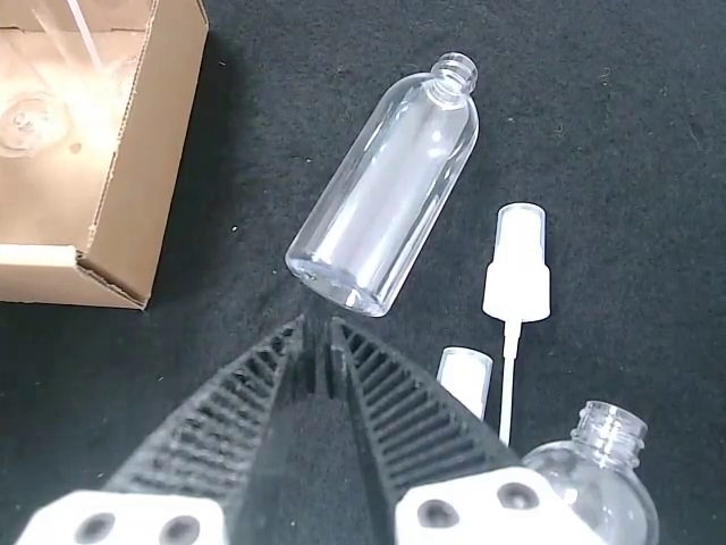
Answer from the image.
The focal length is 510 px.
Input: Which is at less depth: the spot at (385,483) or the spot at (456,231)?
Output: The spot at (385,483) is in front.
Input: Which is at less depth: the spot at (138,174) or the spot at (501,100)?
Output: The spot at (138,174) is in front.
Input: In this picture, how far from the camera is the spot at (120,357)?
Output: Somewhere near 20.3 centimetres.
Input: camera to the spot at (323,480) distance pls
Output: 18.0 centimetres, roughly.
Input: What's the depth of the spot at (380,245) in this frame?
Output: Roughly 18.2 centimetres from the viewpoint.
